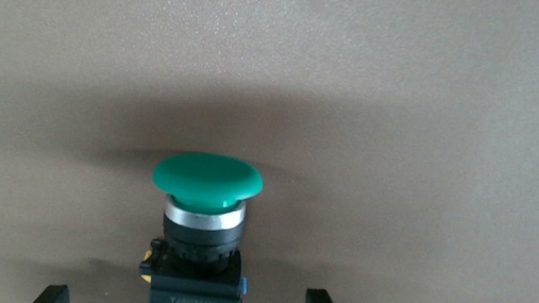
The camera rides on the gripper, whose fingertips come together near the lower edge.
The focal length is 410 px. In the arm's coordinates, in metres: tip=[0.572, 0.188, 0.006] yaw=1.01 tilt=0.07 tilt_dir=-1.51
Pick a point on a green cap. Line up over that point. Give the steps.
Green cap: at (207, 184)
Where the gripper would land: (191, 299)
Error right in the picture: about 0.007 m
Error up in the picture: about 0.051 m
Picture right, in the arm's axes = (cos(yaw), sin(yaw)) = (cos(1.01), sin(1.01)) = (0.532, 0.847)
Picture up, in the arm's axes = (-sin(yaw), cos(yaw)) = (-0.847, 0.532)
Move = error right * picture right + error up * picture up = 0.007 * (0.532, 0.847) + 0.051 * (-0.847, 0.532) = (-0.039, 0.033) m
Target = tip + move = (0.572, 0.188) + (-0.039, 0.033) = (0.533, 0.221) m
Length of the move = sqrt((-0.039)^2 + 0.033^2) = 0.051 m
Lined up before moving (within 0.02 m)? 0.051 >= 0.02, so no
